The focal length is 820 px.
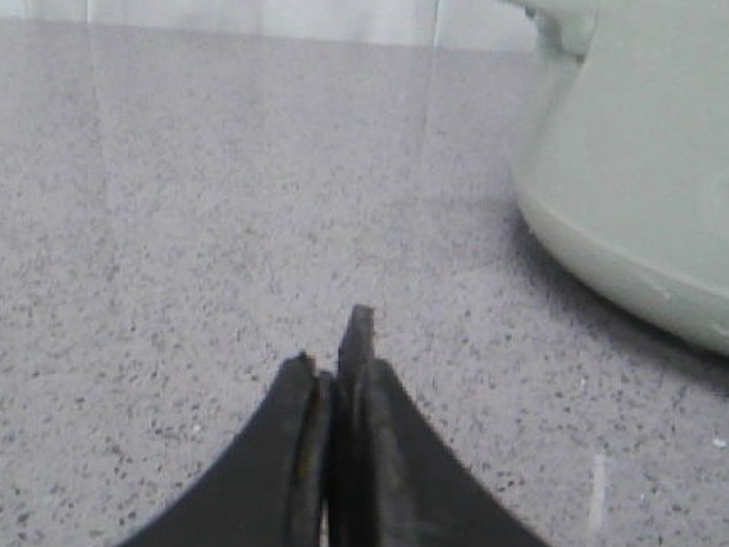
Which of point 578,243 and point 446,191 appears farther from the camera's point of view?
point 446,191

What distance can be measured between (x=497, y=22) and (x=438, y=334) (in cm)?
51.8

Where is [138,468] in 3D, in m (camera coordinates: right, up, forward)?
(-0.062, -0.053, 0.229)

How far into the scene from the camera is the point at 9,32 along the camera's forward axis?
2.256 ft

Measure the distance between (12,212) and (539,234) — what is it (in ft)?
0.766

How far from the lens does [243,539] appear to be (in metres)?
0.072

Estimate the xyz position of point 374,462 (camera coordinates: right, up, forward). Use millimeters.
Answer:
(1, -21, 93)

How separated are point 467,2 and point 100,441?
602mm

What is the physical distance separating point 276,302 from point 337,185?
0.128 metres

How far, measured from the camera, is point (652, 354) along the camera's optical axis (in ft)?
0.990

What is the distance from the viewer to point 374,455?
0.094 meters

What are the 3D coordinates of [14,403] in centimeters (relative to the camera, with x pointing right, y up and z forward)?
(-10.6, -3.9, 25.1)

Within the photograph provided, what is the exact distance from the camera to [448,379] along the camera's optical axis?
10.98 inches

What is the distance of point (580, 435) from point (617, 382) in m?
0.035

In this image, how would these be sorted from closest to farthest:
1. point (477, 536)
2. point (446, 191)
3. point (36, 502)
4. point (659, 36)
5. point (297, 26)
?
point (477, 536)
point (36, 502)
point (659, 36)
point (446, 191)
point (297, 26)

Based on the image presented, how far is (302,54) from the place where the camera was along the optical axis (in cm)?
69.7

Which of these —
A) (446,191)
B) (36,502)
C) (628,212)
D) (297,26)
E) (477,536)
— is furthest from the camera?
(297,26)

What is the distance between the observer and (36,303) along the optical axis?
30.2cm

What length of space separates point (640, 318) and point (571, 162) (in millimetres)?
69

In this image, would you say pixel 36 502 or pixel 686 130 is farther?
pixel 686 130

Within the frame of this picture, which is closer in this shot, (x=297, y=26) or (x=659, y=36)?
(x=659, y=36)

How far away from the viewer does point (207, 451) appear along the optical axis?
23.7 centimetres

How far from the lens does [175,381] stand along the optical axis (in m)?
0.267
